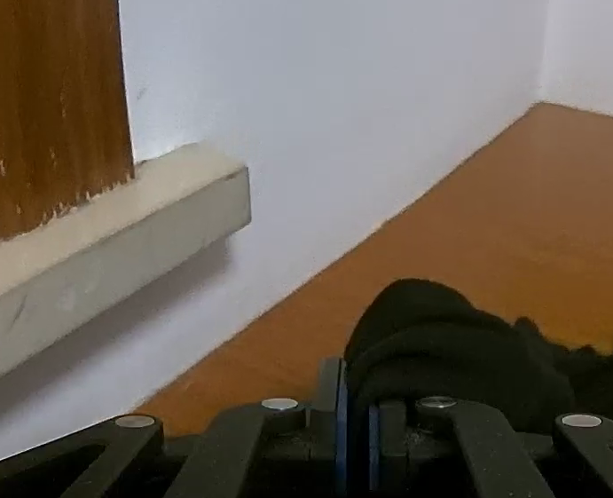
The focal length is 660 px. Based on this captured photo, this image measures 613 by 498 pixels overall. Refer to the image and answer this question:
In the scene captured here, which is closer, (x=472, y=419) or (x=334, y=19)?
(x=472, y=419)

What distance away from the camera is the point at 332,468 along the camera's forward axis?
9.6cm

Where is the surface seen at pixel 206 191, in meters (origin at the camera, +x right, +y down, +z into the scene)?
(-0.036, -0.021, 0.241)

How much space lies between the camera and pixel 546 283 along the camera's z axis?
0.411 metres

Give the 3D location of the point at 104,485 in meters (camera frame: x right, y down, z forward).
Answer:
(-0.025, 0.029, 0.077)

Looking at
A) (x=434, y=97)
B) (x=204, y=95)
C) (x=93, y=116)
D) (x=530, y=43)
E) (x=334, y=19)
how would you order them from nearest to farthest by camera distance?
1. (x=93, y=116)
2. (x=204, y=95)
3. (x=334, y=19)
4. (x=434, y=97)
5. (x=530, y=43)

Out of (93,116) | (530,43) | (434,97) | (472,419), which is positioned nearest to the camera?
(472,419)

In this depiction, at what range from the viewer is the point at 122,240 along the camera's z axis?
0.700ft

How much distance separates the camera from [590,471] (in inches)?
3.03

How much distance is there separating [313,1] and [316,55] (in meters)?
0.030

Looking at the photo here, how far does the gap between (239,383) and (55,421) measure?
0.097 meters

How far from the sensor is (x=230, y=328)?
0.346 metres

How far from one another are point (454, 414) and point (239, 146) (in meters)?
0.240

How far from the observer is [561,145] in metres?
0.601

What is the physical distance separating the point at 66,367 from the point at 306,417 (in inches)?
6.94

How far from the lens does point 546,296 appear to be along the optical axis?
401 millimetres

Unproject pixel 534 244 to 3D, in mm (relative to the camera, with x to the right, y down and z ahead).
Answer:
(160, -2, 453)

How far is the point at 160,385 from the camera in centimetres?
30.7

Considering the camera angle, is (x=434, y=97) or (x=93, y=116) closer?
(x=93, y=116)

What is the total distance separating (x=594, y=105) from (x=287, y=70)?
0.481m

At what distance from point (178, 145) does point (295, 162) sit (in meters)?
0.092

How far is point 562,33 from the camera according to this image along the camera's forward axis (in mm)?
660
